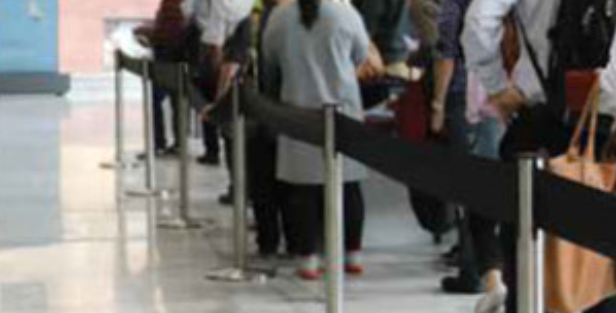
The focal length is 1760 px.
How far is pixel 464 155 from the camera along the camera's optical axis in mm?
4144

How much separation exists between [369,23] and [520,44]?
353cm

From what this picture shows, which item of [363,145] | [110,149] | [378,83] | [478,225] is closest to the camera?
[363,145]

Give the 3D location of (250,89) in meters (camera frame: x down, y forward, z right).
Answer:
(-0.29, 7.67, -0.25)

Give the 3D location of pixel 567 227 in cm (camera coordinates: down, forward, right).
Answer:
(14, 346, 51)

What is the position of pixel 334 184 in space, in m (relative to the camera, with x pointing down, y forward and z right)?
(0.09, 5.71, 0.09)

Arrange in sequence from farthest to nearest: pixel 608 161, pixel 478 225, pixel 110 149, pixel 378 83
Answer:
pixel 110 149
pixel 378 83
pixel 478 225
pixel 608 161

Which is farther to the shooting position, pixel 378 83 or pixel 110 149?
pixel 110 149

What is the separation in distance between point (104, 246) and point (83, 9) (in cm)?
1670

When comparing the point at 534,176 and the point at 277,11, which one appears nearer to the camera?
the point at 534,176

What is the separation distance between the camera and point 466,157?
411 cm

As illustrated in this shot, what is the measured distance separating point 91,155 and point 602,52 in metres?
9.38

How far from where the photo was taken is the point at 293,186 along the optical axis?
7.94m

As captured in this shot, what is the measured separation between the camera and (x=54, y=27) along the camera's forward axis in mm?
21832

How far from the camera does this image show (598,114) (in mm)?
4415

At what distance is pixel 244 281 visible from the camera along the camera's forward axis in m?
7.63

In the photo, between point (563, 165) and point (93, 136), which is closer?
point (563, 165)

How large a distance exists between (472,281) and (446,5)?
1.33 metres

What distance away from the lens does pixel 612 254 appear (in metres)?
3.18

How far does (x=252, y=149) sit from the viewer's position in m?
8.62

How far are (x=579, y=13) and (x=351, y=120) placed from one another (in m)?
1.06

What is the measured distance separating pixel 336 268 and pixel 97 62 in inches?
798

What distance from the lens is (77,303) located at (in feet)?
23.1
